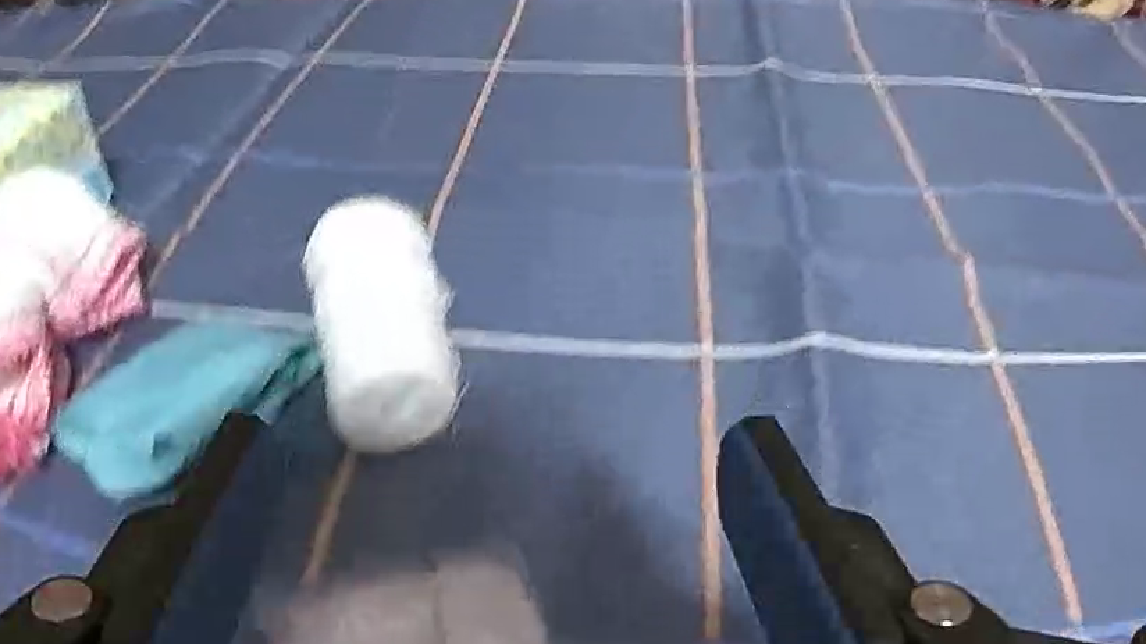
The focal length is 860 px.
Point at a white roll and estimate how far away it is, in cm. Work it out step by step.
Position in the image: (373, 283)
Opposite edges: (318, 335), (445, 312)
Size in the image = sqrt((445 - 318)**2 + (335 - 312)**2) = 129 px
Real size ~ 3.3 cm
Distance from the camera = focal length * real size / size in the image = 860 * 3.3 / 129 = 22.0 cm
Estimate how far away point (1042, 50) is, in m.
0.380
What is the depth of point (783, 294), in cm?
24.7
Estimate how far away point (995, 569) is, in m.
0.159
